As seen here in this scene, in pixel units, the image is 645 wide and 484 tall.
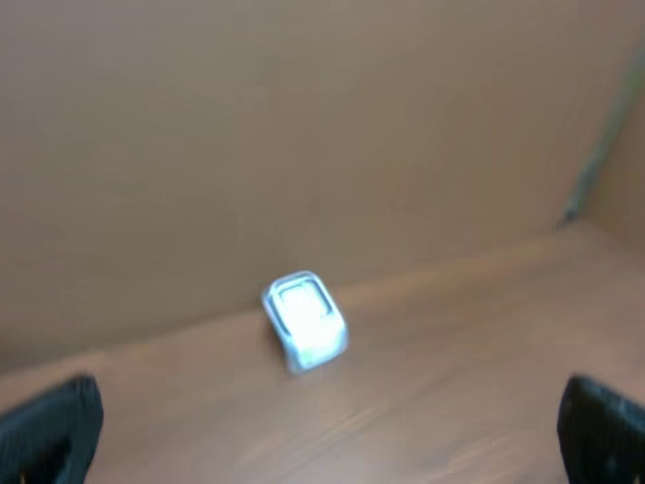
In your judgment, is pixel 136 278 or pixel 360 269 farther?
pixel 360 269

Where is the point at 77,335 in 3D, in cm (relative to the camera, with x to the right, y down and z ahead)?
(-38.5, 14.7, 68.0)

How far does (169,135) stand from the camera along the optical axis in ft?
1.859

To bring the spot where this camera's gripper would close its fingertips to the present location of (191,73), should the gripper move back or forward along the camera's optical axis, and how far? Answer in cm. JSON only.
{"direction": "forward", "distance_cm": 44.0}

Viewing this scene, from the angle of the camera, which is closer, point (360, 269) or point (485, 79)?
point (485, 79)

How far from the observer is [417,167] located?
0.779 metres

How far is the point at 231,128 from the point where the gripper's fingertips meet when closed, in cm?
54.9

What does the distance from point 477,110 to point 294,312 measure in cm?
47.1

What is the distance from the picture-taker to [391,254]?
0.884 metres

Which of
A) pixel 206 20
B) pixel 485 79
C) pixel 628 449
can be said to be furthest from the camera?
pixel 485 79

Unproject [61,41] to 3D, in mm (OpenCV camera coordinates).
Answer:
(-279, -214, 461)

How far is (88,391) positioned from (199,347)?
0.676 metres

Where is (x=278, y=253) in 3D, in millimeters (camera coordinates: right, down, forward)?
(-76, 20, 758)

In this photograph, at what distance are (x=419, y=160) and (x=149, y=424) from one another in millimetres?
600

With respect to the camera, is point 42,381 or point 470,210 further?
point 470,210

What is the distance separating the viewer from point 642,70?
888 millimetres

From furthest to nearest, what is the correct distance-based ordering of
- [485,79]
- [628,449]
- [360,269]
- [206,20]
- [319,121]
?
[360,269]
[485,79]
[319,121]
[206,20]
[628,449]

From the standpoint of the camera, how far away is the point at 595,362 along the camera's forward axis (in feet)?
2.439

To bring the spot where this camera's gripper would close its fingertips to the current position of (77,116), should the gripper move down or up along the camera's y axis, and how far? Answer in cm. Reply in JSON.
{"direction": "up", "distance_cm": 18.2}

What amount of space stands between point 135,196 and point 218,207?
0.118 metres

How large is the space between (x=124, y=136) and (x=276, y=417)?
435 mm

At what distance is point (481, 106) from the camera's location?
762mm

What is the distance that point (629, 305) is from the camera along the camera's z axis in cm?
86.5

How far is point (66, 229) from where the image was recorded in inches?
22.78

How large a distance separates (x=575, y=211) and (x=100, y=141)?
1.082 metres

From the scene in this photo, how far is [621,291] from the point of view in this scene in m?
0.903

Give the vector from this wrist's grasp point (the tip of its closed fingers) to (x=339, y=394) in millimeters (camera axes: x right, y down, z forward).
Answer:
(27, 200, 573)
